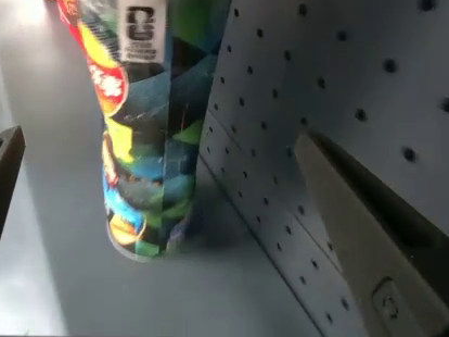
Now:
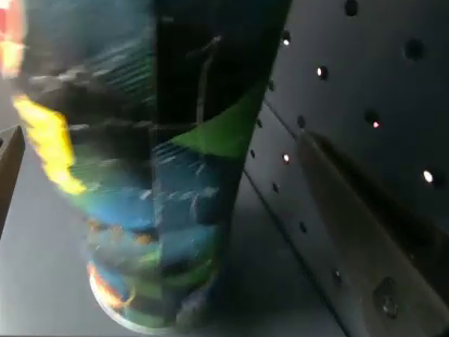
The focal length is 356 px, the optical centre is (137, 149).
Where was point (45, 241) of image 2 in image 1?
[74, 215]
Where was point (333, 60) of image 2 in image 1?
[244, 97]
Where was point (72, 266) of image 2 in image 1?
[95, 229]
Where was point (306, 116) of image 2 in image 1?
[235, 126]
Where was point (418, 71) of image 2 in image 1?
[276, 105]
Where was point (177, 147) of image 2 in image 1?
[173, 142]
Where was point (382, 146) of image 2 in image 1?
[268, 140]
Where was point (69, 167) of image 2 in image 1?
[127, 153]
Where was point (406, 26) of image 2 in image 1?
[270, 85]
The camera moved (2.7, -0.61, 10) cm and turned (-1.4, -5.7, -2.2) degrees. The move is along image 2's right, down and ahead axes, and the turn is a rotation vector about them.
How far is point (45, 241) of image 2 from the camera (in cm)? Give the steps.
Same point in image 1: (74, 215)
Lens distortion: small
Without the rotation = (74, 215) rotated by (1.4, 5.7, 2.2) degrees = (108, 204)
Disparity in x = 108 - 45 = 63 px
Pixels from centre = 108 - 137 = -29 px
Depth = (focal length · move right - pixels from centre · move ahead) / disparity = (356 · 2.7 - (-29) · 10) / 63 = (961.2 - (-290)) / 63 = 1251.2 / 63 = 19.9 cm
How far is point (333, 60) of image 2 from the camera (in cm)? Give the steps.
Same point in image 1: (244, 97)
Lens distortion: small
Without the rotation = (244, 97) rotated by (1.4, 5.7, 2.2) degrees = (287, 91)
Disparity in x = 287 - 333 = -46 px
Pixels from centre = 287 - 137 = 150 px
Depth = (focal length · move right - pixels from centre · move ahead) / disparity = (356 · 2.7 - 150 · 10) / (-46) = (961.2 - 1500) / (-46) = -538.8 / (-46) = 11.7 cm
